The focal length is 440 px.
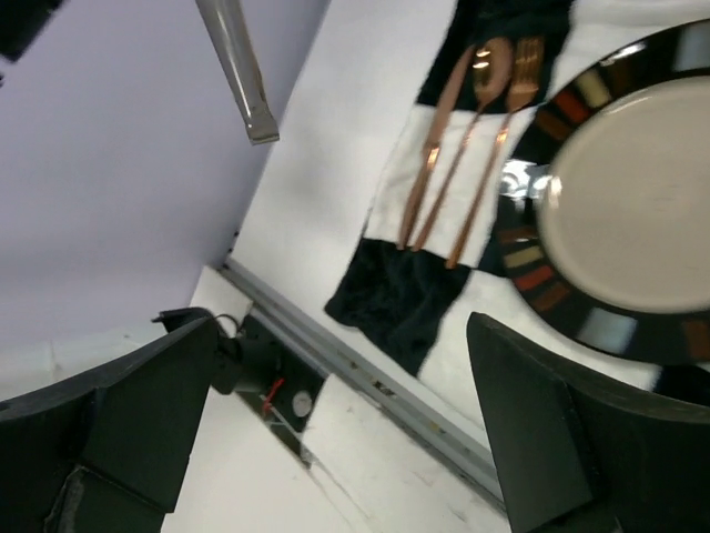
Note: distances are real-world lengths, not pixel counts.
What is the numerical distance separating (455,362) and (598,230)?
151 millimetres

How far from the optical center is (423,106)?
1.513 ft

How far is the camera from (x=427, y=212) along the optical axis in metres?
0.433

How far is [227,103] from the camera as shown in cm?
70.3

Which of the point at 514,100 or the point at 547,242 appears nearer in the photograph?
the point at 547,242

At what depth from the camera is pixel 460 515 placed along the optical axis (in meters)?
0.345

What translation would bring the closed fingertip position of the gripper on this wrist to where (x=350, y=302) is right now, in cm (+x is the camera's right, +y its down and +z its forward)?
(-0.2, 1.6, 31.7)

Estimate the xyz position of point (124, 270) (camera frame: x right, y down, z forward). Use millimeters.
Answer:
(-370, 1, 693)

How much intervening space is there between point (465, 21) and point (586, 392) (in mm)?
463

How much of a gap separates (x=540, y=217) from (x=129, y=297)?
0.640 metres

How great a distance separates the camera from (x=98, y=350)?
41.3 centimetres

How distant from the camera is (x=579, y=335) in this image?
29.1cm

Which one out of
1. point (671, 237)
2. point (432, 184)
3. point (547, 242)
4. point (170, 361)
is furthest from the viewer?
point (432, 184)

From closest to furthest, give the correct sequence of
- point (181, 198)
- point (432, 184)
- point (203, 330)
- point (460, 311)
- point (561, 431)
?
1. point (561, 431)
2. point (203, 330)
3. point (460, 311)
4. point (432, 184)
5. point (181, 198)

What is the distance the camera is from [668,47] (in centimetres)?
29.1

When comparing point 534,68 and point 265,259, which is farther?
point 265,259

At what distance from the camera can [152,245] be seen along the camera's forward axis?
27.80 inches

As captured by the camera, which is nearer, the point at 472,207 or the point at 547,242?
the point at 547,242

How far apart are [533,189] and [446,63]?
191 mm

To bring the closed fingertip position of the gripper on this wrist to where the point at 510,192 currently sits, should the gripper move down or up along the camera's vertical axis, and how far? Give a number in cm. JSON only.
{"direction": "up", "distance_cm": 8.2}

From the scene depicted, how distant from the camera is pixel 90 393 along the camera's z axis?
83 mm

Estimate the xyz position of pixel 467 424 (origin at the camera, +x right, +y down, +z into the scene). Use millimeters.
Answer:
(90, 126, 356)

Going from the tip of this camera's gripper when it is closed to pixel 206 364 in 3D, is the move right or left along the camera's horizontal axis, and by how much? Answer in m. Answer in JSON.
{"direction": "left", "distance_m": 0.042}

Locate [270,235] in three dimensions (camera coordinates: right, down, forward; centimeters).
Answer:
(-12.7, -4.9, 64.1)

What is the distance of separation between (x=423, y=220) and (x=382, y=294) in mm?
85

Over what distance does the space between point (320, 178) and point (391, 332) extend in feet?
0.847

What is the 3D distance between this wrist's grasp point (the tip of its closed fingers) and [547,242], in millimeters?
239
